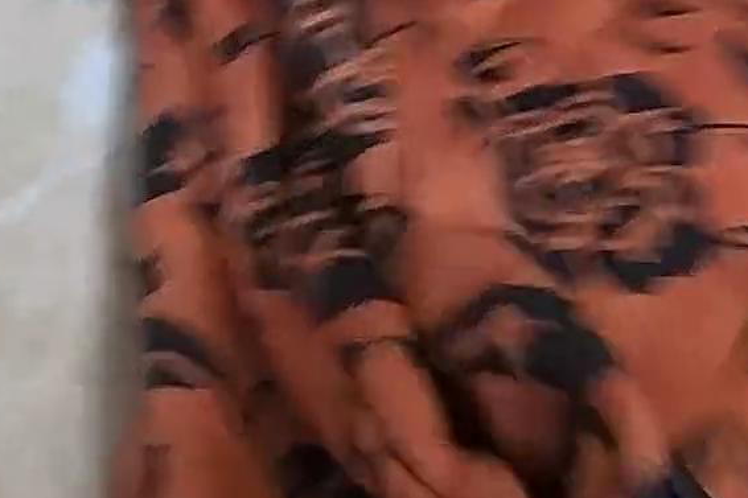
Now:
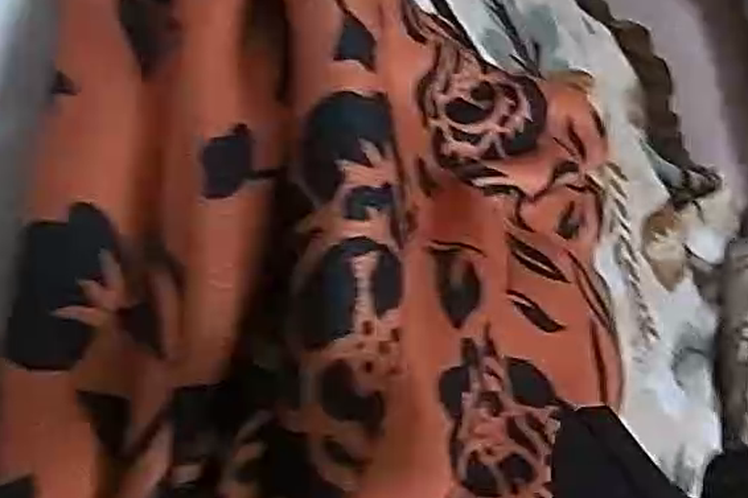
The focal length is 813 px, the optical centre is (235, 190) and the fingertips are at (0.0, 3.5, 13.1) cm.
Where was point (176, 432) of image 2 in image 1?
[251, 188]
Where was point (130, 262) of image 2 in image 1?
[195, 129]
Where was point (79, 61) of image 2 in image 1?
[148, 55]
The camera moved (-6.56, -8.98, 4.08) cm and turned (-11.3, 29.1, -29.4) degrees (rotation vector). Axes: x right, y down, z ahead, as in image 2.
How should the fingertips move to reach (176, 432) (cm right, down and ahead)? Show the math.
Same point in image 1: (251, 188)
Lens distortion: small
Without the rotation = (251, 188) rotated by (11.3, -29.1, 29.4) degrees = (-137, -89)
Shift in y = -89 - 432 = -521 px
Pixels from centre = -89 - 190 = -279 px
Depth = (focal length · move down - pixels from centre · move ahead) / shift = (813 · (-8.98) - (-279) · 4.08) / (-521) = (-7300.74 - (-1138.32)) / (-521) = -6162.42 / (-521) = 11.8 cm
Right of the camera = (x - centre x) · depth / focal length = (176 - 235) · 11.8 / 813 = -0.9 cm
Down from the camera = (y - centre y) · depth / focal length = (432 - 190) · 11.8 / 813 = 3.5 cm
From the fingertips = (right, down, depth) - fingertips = (-0.9, 3.5, 11.8) - (0.0, 3.5, 13.1) = (-0.9, 0.0, -1.3) cm
Would closing now pinch that exact spot? yes
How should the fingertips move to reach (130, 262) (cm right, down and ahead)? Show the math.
Same point in image 1: (195, 129)
Lens distortion: small
Without the rotation = (195, 129) rotated by (11.3, -29.1, 29.4) degrees = (-169, -191)
Shift in y = -191 - 262 = -453 px
Pixels from centre = -191 - 190 = -381 px
Depth = (focal length · move down - pixels from centre · move ahead) / shift = (813 · (-8.98) - (-381) · 4.08) / (-453) = (-7300.74 - (-1554.48)) / (-453) = -5746.26 / (-453) = 12.7 cm
Right of the camera = (x - centre x) · depth / focal length = (130 - 235) · 12.7 / 813 = -1.6 cm
Down from the camera = (y - centre y) · depth / focal length = (262 - 190) · 12.7 / 813 = 1.1 cm
From the fingertips = (right, down, depth) - fingertips = (-1.6, 1.1, 12.7) - (0.0, 3.5, 13.1) = (-1.6, -2.4, -0.4) cm
Would closing now pinch that exact spot? no
